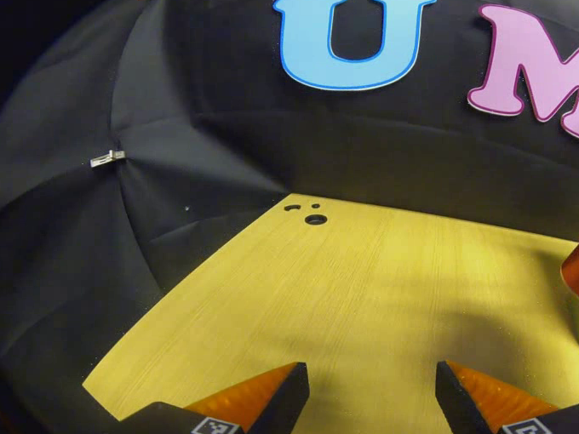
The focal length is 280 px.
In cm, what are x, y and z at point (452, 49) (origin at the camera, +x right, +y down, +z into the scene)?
(26.6, -38.0, 35.7)

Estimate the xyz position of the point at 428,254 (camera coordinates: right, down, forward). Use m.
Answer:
(0.276, 0.082, 0.488)

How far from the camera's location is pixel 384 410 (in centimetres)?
21.1

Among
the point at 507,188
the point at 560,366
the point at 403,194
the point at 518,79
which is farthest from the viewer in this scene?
the point at 403,194

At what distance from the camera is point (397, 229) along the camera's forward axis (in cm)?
59.2

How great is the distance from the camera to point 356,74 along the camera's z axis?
1.543 ft

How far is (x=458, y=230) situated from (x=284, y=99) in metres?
0.547

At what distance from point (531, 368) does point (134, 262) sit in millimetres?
914

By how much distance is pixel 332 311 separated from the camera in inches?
14.67

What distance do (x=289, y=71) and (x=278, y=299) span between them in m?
0.514

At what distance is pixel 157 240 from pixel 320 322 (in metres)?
0.582

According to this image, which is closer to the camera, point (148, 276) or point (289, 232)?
point (289, 232)

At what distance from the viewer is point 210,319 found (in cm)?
37.5

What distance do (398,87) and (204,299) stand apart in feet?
1.846

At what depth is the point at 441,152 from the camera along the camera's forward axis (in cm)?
49.8

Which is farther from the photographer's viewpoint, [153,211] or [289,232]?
[153,211]

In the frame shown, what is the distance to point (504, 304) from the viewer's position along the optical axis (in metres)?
0.322

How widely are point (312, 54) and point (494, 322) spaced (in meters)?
0.658

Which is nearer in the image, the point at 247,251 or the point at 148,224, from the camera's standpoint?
the point at 247,251

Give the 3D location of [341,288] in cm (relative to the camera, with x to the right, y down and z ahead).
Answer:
(8.2, 13.2, 42.0)

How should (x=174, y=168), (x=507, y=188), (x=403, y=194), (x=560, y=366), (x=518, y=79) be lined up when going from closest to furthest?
(x=560, y=366), (x=518, y=79), (x=507, y=188), (x=403, y=194), (x=174, y=168)

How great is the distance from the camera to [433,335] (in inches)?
11.80

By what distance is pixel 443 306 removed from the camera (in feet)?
1.140
